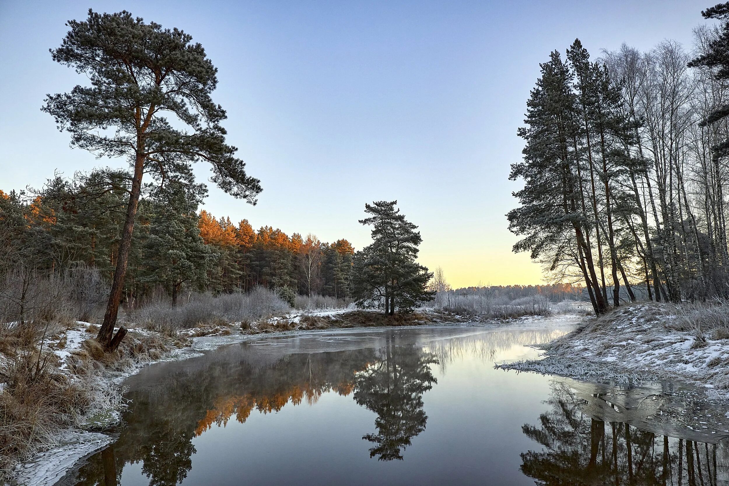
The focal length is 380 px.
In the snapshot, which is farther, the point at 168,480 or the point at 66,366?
the point at 66,366

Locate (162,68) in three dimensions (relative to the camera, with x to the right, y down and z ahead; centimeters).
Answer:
(-623, -539, 1158)

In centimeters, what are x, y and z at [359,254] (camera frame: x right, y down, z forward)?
(-51, 108, 3578)

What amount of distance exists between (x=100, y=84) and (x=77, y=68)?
0.75m

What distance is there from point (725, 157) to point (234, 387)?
62.7ft

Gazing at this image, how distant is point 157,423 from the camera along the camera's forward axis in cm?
611

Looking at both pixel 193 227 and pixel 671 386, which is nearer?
pixel 671 386

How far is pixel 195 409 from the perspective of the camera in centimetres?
695

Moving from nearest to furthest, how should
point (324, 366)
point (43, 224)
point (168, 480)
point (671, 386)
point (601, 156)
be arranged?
point (168, 480), point (671, 386), point (324, 366), point (601, 156), point (43, 224)

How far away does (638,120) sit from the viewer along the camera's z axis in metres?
17.1

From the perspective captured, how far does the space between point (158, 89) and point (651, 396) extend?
45.9 feet

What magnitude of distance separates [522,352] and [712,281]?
7513 mm

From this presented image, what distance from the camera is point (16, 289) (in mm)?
8859

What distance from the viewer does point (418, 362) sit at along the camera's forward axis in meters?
12.4

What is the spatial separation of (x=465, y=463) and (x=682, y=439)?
108 inches

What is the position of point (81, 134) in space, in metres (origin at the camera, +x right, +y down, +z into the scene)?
(-8.13, -3.11, 10.77)

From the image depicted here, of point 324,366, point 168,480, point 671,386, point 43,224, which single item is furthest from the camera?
point 43,224

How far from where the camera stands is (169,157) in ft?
39.4

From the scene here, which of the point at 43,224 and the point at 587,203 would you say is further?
the point at 43,224

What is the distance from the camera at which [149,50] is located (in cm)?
1107

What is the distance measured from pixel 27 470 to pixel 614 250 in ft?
62.4

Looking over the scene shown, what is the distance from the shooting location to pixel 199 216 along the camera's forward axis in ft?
116

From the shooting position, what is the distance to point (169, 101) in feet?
37.5
